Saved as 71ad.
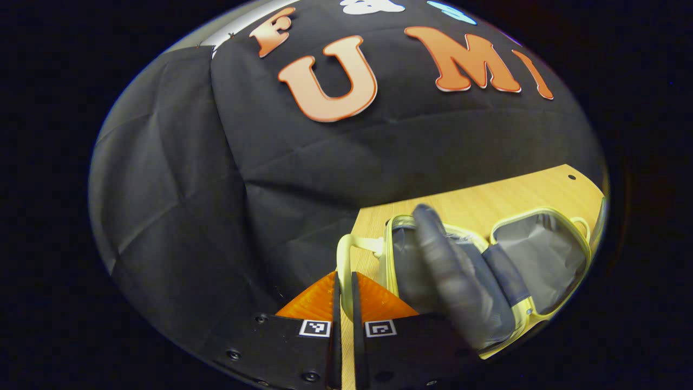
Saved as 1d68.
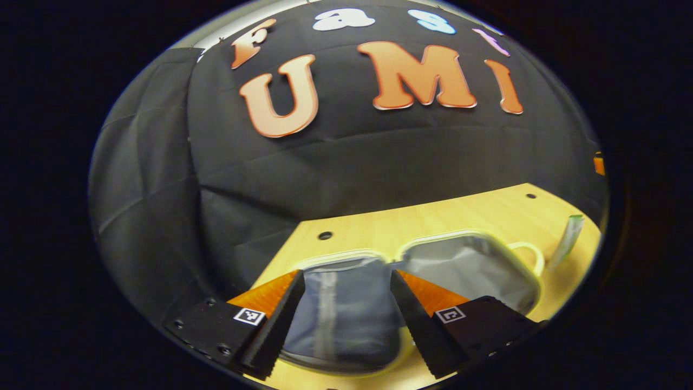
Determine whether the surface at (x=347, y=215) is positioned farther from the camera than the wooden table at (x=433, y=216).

yes

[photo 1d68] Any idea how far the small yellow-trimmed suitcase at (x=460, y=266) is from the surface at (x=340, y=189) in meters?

0.484 m

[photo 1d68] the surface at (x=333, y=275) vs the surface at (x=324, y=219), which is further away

the surface at (x=324, y=219)

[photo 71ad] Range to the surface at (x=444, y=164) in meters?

0.506 m

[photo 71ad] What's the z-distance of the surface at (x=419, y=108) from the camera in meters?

0.422 m

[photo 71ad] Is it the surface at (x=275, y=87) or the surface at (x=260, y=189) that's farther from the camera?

the surface at (x=260, y=189)

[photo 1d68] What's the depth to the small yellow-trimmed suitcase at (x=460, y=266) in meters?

0.258 m

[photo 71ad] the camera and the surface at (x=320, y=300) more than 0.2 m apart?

no

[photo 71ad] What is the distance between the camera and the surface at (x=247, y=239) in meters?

0.522 m

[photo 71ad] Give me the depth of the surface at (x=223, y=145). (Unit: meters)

0.514 m

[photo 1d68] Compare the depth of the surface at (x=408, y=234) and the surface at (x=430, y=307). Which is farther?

the surface at (x=408, y=234)

